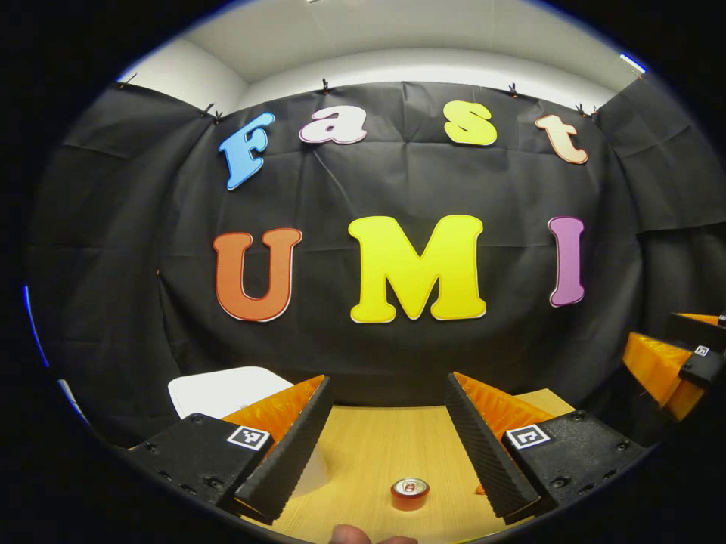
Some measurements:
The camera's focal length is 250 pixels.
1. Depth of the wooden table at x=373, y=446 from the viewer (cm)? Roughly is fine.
42
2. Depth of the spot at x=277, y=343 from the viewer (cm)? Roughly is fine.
60
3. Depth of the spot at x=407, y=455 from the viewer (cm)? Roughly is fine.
38
